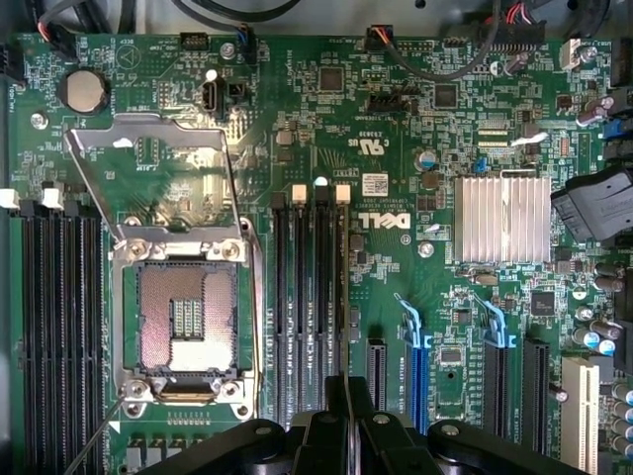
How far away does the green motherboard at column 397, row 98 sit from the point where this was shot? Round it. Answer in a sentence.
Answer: From the lens, the green motherboard at column 397, row 98 is about 19 centimeters away.
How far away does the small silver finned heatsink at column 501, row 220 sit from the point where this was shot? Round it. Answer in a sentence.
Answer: From the lens, the small silver finned heatsink at column 501, row 220 is about 19 centimeters away.
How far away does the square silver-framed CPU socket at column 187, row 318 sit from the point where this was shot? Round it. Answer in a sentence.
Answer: From the lens, the square silver-framed CPU socket at column 187, row 318 is about 20 centimeters away.
